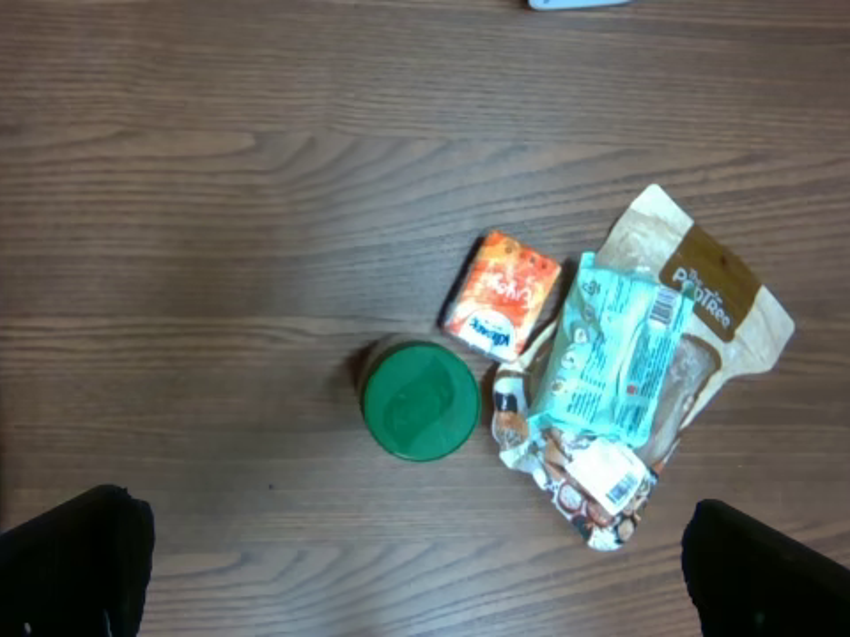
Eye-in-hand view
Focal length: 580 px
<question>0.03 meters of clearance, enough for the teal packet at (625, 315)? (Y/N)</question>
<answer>N</answer>
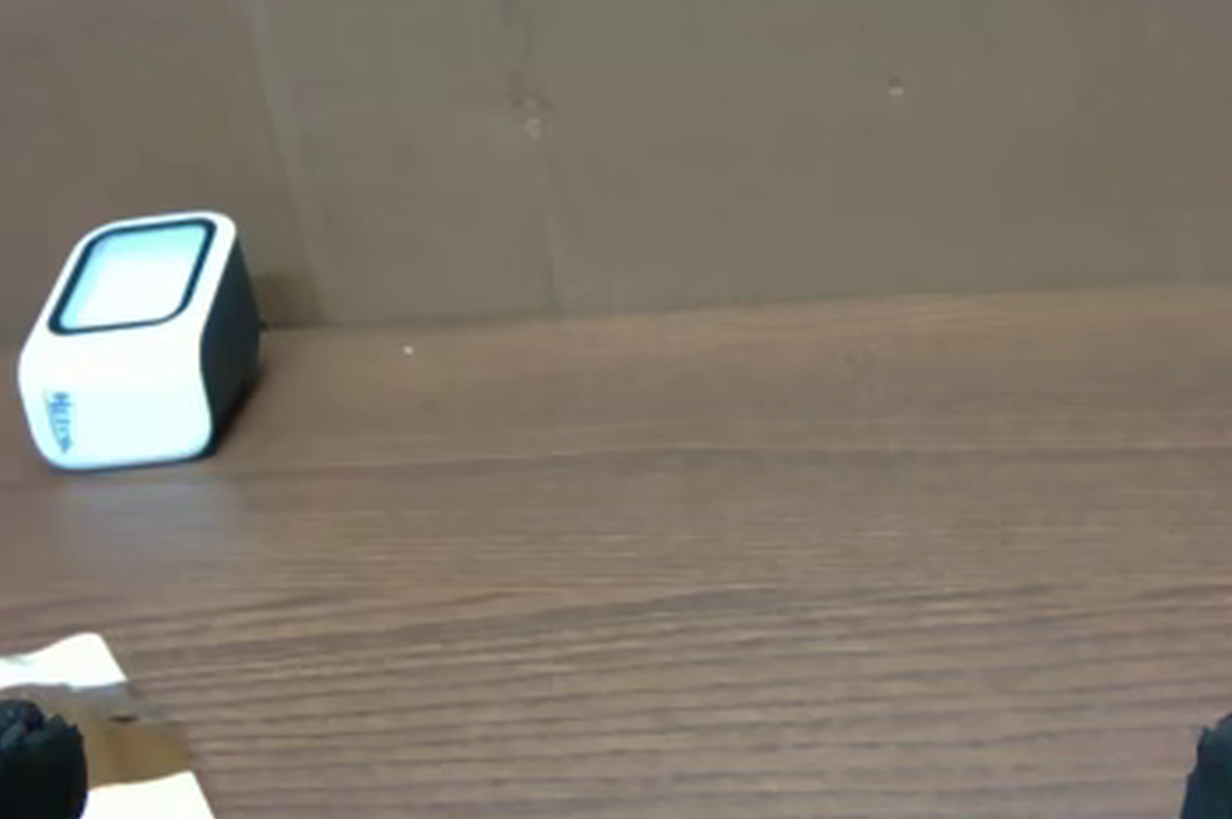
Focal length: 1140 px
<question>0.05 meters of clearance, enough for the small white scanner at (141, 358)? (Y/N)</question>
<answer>N</answer>
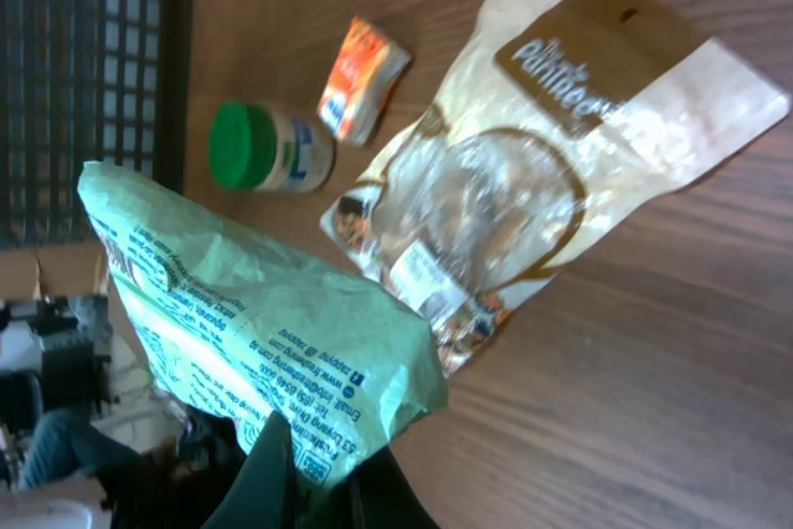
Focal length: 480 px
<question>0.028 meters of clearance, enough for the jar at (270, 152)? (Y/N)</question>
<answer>N</answer>
